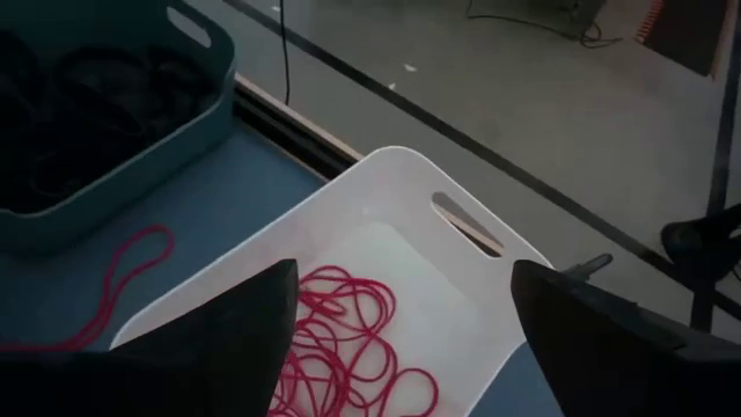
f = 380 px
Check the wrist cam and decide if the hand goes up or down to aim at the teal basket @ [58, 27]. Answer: up
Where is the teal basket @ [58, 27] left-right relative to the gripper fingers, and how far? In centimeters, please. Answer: 23.8 cm to the left
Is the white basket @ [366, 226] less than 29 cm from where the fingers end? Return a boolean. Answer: true
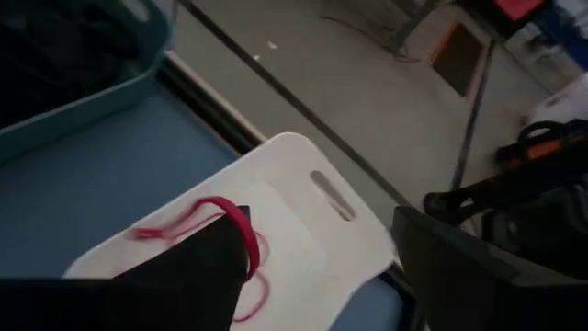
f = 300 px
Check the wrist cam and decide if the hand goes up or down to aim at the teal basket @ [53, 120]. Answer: up
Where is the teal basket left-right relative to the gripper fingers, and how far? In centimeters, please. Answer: 18.2 cm to the left
